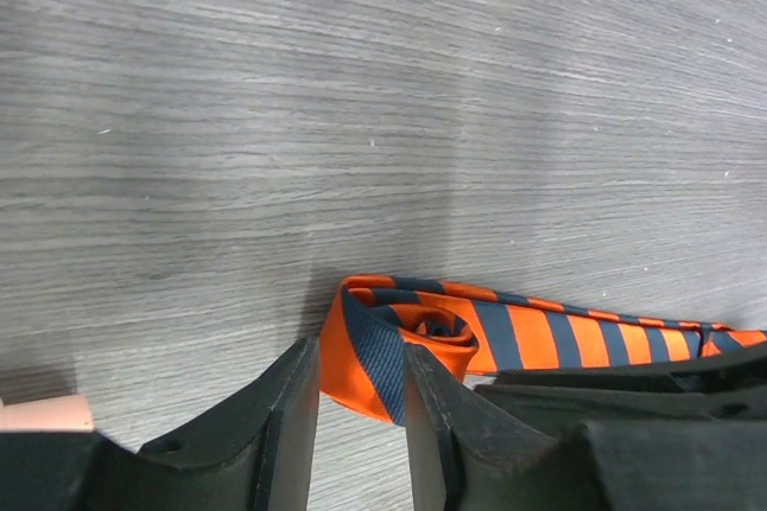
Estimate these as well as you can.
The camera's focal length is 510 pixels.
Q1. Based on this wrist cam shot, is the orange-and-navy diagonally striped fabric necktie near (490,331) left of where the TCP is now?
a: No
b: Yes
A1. a

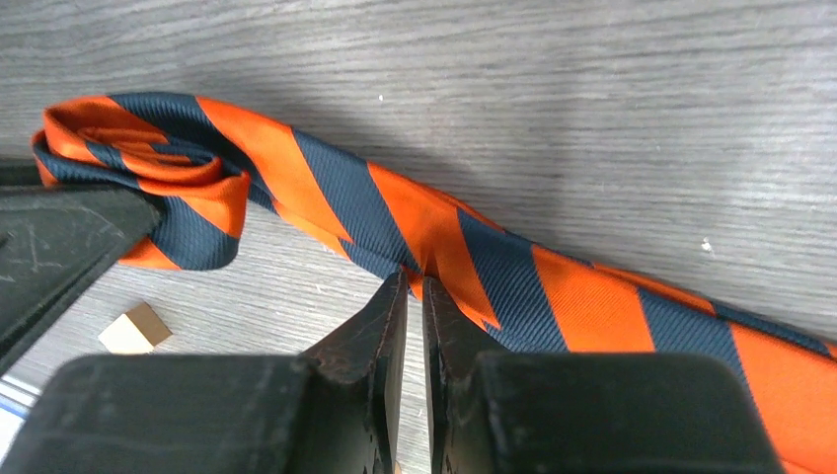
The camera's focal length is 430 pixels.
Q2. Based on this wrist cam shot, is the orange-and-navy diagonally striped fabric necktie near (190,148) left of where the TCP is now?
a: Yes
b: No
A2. a

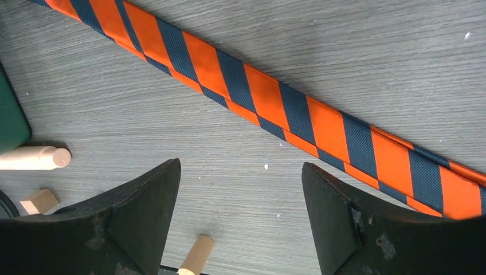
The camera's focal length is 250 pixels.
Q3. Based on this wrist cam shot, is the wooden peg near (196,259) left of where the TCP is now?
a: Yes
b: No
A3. a

